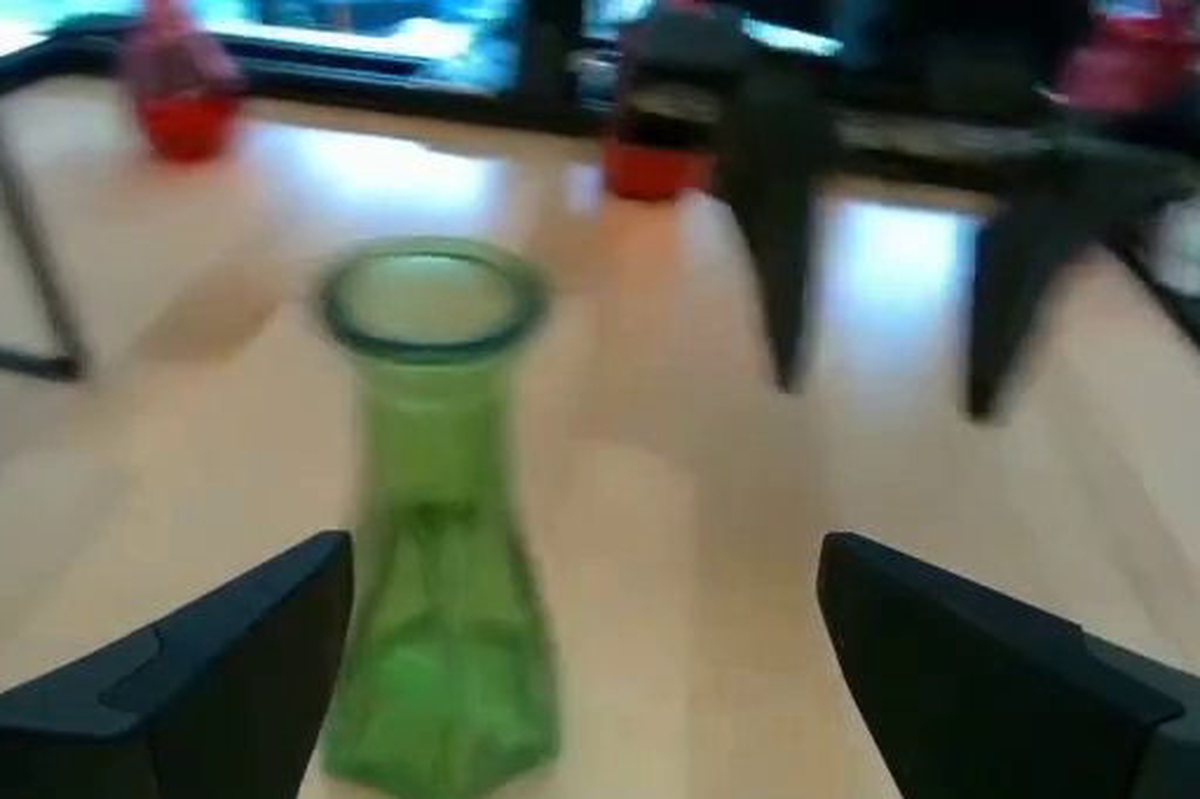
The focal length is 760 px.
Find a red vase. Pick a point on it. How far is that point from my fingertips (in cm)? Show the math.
Where the fingertips would meet: at (583, 561), depth ≈ 11.0 cm
Red vase: at (181, 78), depth ≈ 42.9 cm
Forward = object depth - fingertip depth = 42.9 - 11.0 = 31.9 cm
Right of the fingertips ≈ -19.9 cm
Down from the fingertips ≈ -21.9 cm
Distance = √(forward² + right² + down²) = √(31.9² + (-19.9)² + (-21.9)²) = 43.5 cm
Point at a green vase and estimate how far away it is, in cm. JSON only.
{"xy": [446, 699], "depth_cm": 18.2}
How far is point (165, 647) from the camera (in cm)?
6.9
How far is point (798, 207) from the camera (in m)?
0.216
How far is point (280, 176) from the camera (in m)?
0.439
